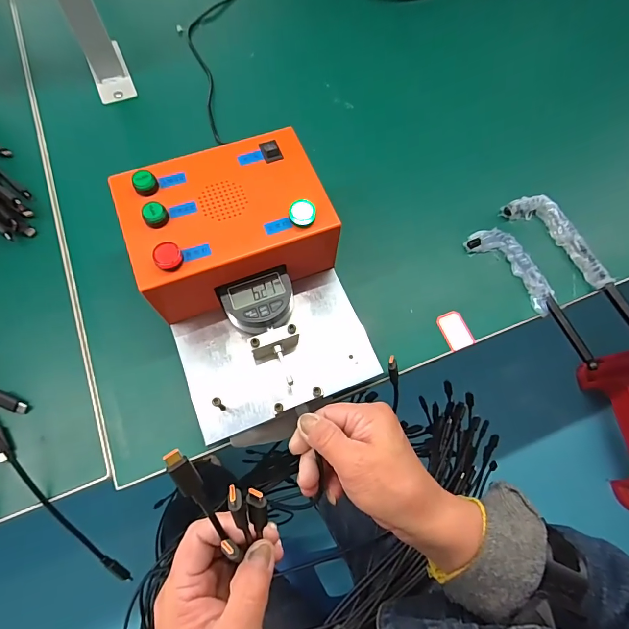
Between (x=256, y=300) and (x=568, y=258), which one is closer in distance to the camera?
(x=256, y=300)

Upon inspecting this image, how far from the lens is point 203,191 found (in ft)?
0.964

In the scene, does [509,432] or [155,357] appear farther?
[509,432]

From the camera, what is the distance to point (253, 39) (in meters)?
0.503

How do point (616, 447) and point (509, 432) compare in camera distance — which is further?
point (509, 432)

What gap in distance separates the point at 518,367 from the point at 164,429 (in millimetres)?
1369

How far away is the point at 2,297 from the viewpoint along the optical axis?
355 millimetres

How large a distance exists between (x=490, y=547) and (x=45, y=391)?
36.2cm

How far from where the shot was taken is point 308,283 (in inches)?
13.32

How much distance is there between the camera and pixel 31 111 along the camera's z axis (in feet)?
1.427

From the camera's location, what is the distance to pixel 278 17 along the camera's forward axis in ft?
1.733

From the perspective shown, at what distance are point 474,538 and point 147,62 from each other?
1.935 feet

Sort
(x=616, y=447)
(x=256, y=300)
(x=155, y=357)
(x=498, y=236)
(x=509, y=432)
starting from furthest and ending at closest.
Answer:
(x=509, y=432) → (x=616, y=447) → (x=498, y=236) → (x=155, y=357) → (x=256, y=300)

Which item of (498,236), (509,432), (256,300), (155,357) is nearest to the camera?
(256,300)

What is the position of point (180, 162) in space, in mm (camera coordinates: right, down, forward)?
(-105, -118, 302)

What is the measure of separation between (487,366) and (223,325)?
4.593ft

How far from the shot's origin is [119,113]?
0.444m

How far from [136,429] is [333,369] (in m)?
0.168

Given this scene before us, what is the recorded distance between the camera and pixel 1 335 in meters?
0.343

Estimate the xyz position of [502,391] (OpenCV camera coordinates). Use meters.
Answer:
(0.712, 0.291, 1.466)

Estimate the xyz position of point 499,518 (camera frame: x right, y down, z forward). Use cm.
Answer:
(12.4, 13.7, 25.9)

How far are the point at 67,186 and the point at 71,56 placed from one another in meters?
0.197

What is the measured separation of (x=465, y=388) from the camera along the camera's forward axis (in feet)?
5.161
